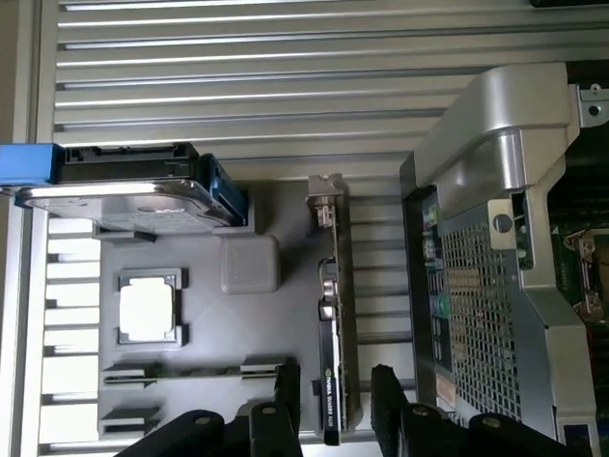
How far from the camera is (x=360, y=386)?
1.039 feet

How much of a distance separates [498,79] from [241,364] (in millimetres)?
272

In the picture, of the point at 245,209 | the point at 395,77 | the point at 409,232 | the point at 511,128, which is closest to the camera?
the point at 511,128

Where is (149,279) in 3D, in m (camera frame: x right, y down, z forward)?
(-0.128, 0.042, 0.313)

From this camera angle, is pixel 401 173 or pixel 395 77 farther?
pixel 395 77

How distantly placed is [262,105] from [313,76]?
2.16 inches

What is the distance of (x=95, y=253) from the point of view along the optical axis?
33.5 cm

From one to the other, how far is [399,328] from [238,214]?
167mm

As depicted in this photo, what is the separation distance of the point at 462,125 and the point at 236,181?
203mm

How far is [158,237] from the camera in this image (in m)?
0.330

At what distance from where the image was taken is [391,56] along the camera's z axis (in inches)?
14.13

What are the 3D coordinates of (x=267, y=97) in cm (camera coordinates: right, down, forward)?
(-3.4, -12.3, 35.6)

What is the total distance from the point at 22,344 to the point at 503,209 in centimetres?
38.8

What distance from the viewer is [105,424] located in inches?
11.33

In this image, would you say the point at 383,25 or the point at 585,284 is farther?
the point at 383,25

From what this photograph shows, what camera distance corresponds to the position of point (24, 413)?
31.8cm

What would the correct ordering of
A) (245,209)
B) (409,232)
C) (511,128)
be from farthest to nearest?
(409,232) → (245,209) → (511,128)

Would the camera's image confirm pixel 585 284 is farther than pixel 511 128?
Yes

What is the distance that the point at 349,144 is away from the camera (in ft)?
1.137

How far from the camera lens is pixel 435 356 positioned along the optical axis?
11.88 inches

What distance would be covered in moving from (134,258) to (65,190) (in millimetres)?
153

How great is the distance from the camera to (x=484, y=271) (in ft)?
0.708

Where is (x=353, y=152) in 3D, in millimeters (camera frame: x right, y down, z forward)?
(45, -69, 345)
